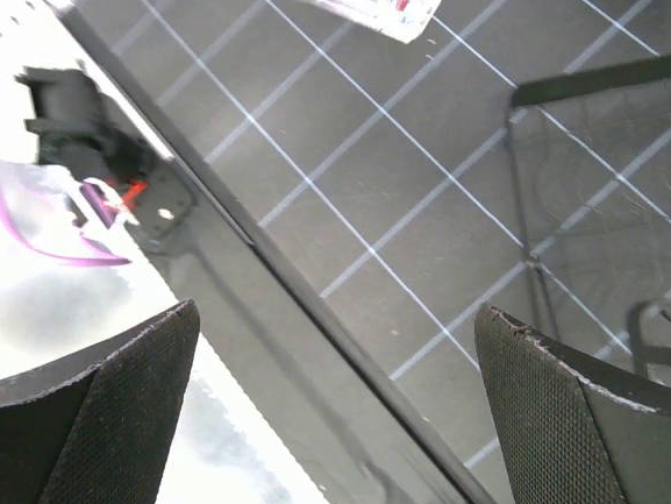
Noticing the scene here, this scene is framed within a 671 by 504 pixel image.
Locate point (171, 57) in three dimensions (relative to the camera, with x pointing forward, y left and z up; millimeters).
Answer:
(560, 201, 238)

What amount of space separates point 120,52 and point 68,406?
61.6cm

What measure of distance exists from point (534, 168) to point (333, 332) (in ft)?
0.84

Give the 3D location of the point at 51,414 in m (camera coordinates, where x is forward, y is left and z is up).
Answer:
(0.076, 0.047, -0.027)

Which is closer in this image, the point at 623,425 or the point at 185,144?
the point at 623,425

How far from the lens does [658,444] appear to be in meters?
0.06

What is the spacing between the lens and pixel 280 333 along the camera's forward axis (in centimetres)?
47.4

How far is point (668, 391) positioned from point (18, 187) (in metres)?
0.70

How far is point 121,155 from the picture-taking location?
48.3 cm

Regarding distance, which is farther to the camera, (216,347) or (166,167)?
(166,167)

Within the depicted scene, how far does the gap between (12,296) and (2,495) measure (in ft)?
2.03

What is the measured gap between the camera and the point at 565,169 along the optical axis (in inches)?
16.92

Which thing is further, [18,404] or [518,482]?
[518,482]

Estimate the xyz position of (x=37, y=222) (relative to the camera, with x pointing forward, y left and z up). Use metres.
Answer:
(0.577, 0.376, 0.037)

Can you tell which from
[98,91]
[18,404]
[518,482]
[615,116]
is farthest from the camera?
[98,91]

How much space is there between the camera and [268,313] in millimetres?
481

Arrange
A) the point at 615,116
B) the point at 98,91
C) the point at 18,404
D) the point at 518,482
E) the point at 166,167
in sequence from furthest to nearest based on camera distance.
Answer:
the point at 166,167 > the point at 98,91 > the point at 615,116 > the point at 518,482 > the point at 18,404

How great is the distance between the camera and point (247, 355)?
47.9 centimetres

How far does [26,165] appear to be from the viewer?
593mm

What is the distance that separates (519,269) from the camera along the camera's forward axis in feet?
1.40

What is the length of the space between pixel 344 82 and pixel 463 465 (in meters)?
0.41

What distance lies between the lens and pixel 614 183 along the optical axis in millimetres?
417

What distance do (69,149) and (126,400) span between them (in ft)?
1.31
